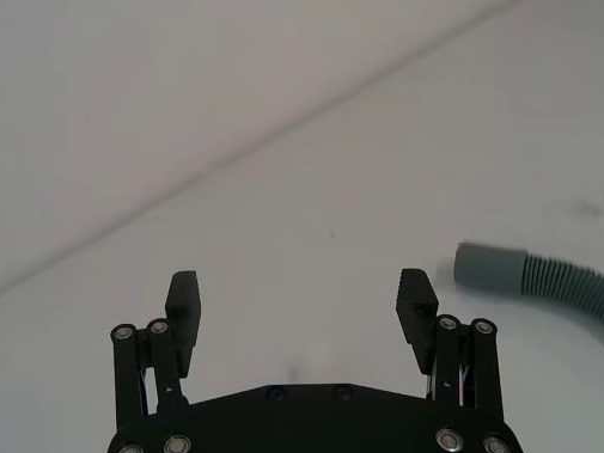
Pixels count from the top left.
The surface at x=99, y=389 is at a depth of 0.340 m.
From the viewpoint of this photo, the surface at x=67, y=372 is 0.357 m away.
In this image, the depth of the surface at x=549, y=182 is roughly 0.455 m.
